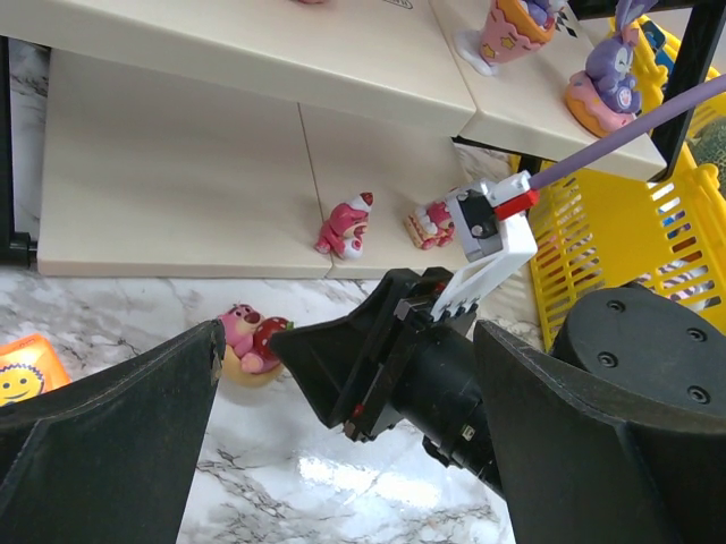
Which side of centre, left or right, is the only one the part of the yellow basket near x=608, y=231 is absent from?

left

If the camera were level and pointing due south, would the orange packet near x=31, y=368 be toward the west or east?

east

